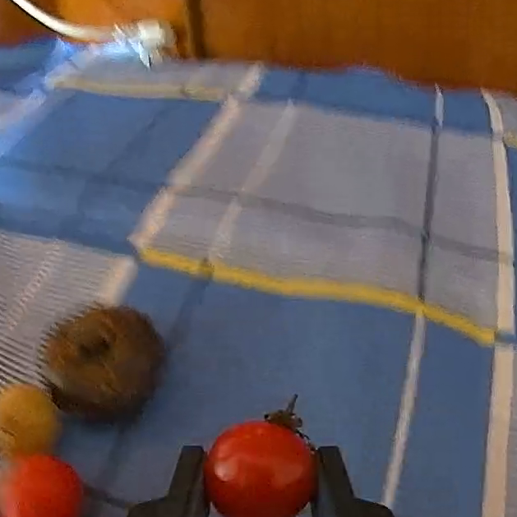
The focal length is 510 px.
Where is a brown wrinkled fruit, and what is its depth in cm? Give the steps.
Position in the image: (104, 359)
Opposite edges: (54, 390), (157, 331)
Size in the image = √((157 - 54)² + (390 - 331)²) = 119 px
Physical size ≈ 4.3 cm
Depth = focal length · physical size / size in the image = 510 · 4.3 / 119 = 18.4 cm
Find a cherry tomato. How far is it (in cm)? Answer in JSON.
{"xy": [260, 474], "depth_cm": 10.4}
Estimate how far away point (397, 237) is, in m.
0.232
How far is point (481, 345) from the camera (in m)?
0.194
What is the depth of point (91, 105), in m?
0.324
